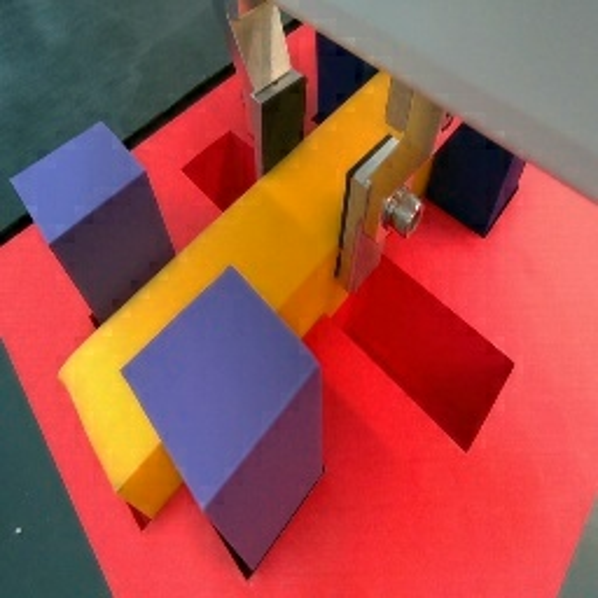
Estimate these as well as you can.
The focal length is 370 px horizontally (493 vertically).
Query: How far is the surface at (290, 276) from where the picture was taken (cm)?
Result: 11.9
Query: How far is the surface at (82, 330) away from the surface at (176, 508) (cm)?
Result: 7.3
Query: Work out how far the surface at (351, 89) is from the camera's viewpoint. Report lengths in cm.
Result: 17.5
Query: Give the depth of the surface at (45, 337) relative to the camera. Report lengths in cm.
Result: 15.0
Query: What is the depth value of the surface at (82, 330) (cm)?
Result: 15.0
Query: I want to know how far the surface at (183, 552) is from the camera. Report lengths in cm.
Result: 10.9
